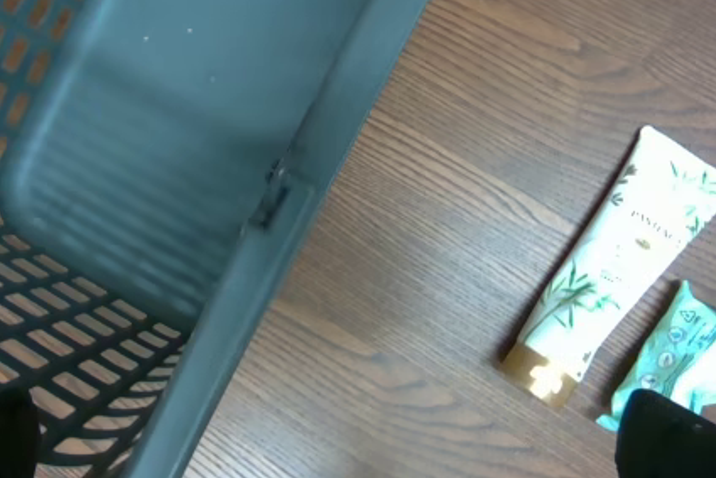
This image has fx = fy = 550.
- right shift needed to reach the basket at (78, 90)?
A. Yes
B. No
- B. No
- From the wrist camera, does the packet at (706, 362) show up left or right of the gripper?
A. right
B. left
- A. right
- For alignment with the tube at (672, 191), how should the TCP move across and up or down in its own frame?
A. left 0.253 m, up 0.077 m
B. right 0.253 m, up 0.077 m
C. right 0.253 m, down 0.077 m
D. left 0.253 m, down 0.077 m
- C. right 0.253 m, down 0.077 m
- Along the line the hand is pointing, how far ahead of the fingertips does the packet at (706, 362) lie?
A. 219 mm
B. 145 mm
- A. 219 mm
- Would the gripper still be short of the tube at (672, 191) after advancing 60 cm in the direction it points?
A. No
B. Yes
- A. No
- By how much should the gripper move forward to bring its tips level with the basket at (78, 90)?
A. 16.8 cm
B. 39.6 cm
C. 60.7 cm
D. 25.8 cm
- B. 39.6 cm
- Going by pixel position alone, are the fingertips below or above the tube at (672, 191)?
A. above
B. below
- B. below
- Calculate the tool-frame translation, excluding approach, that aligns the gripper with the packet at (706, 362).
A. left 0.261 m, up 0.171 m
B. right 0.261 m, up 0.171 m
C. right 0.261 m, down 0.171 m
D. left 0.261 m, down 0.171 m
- C. right 0.261 m, down 0.171 m
